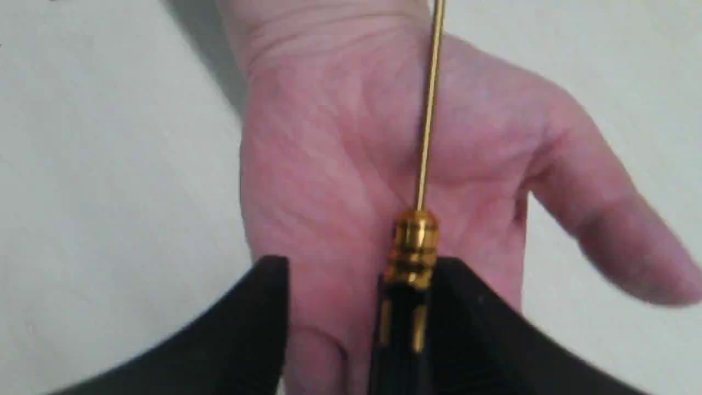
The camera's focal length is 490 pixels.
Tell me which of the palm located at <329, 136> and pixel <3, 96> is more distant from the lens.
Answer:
pixel <3, 96>
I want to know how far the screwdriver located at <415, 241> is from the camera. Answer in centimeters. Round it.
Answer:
~11 cm
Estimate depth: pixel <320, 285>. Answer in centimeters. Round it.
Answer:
~12 cm
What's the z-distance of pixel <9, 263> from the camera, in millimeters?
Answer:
~218 mm
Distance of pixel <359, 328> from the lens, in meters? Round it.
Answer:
~0.12 m
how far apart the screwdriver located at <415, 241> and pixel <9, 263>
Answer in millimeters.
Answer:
~197 mm
